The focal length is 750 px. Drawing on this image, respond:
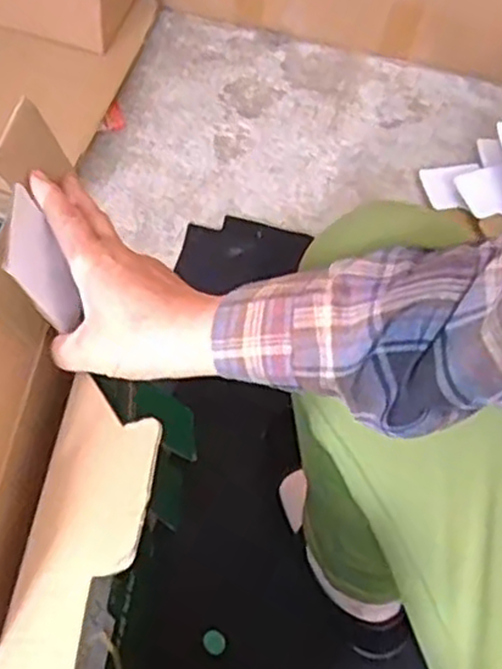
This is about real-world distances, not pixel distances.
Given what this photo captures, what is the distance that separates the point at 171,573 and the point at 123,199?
474mm

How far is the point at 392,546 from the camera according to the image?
0.478m

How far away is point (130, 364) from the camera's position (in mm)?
413

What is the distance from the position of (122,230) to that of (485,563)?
2.135ft

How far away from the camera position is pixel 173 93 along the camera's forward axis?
1050 millimetres

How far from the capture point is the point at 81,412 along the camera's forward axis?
0.423 m

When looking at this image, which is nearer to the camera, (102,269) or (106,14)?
(102,269)

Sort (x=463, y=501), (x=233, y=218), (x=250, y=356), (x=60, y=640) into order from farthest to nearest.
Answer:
1. (x=233, y=218)
2. (x=463, y=501)
3. (x=250, y=356)
4. (x=60, y=640)

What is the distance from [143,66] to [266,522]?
26.50 inches

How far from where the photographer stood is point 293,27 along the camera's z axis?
115.6cm

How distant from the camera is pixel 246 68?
3.578 feet

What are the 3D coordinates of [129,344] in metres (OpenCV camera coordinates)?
(-0.066, 0.005, 0.409)

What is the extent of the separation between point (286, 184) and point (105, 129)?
26.1 cm

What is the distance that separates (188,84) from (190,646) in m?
0.733

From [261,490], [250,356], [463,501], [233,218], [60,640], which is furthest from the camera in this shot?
[233,218]

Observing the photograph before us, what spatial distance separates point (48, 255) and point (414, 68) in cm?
84.8

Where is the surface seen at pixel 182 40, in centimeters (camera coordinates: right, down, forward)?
(-10.3, -44.2, 110.1)

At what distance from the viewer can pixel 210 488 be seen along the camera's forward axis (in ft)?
2.599

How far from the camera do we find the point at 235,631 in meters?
0.751

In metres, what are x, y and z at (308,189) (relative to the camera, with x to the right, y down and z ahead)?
(0.077, -0.194, 1.005)

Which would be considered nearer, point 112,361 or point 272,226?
point 112,361

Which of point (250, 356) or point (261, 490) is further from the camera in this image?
point (261, 490)

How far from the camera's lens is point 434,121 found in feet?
3.525
